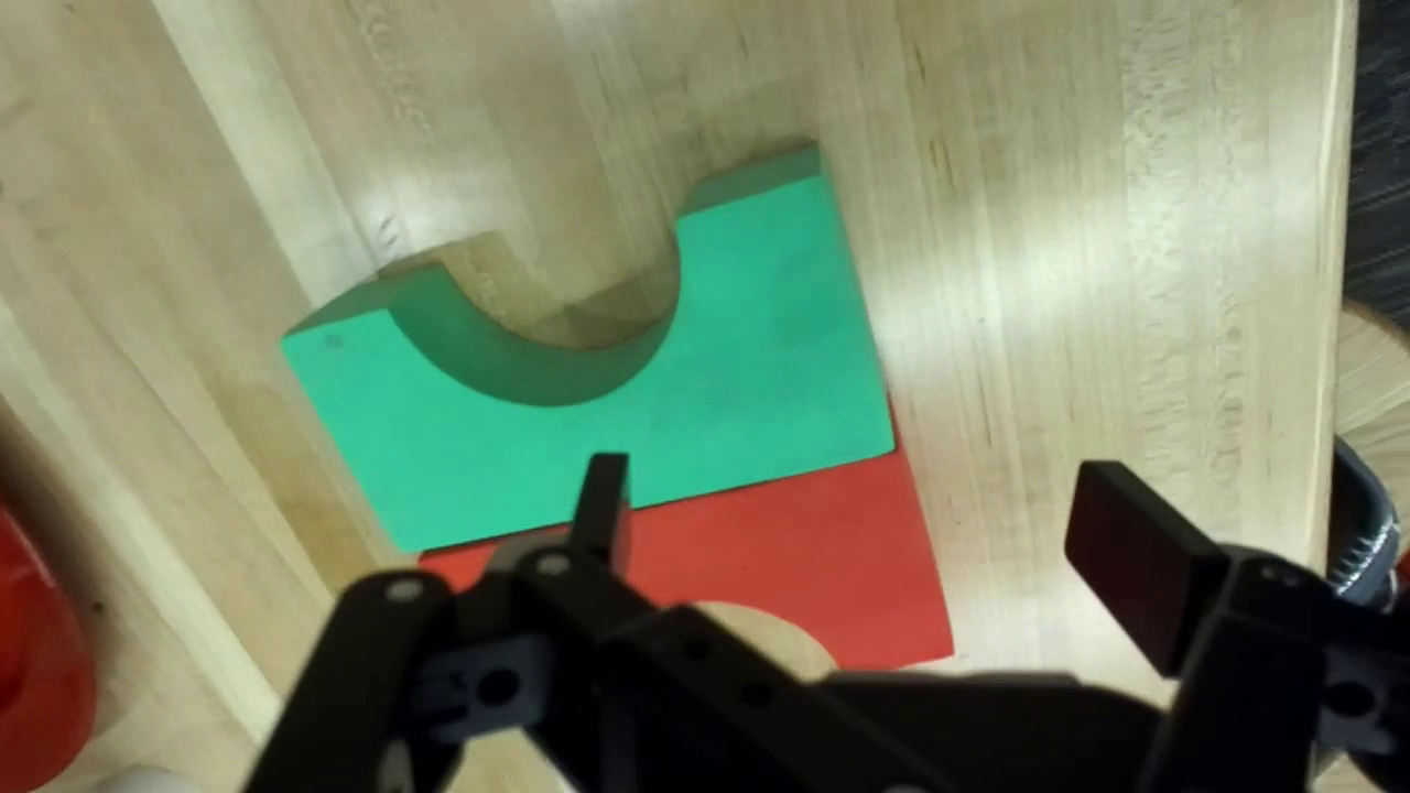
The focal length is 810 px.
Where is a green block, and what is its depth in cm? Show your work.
Pixel: (736, 398)
Edges: (342, 453), (860, 297)
Apparent size = sqrt((860 - 342)^2 + (453 - 297)^2) = 541 px
Real size ≈ 15.1 cm
Depth = focal length * real size / apparent size = 810 * 15.1 / 541 = 22.6 cm
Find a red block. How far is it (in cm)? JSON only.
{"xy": [800, 546], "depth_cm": 22.8}
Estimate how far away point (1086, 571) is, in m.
0.155
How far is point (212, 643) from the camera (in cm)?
33.3
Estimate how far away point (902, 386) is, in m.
0.240
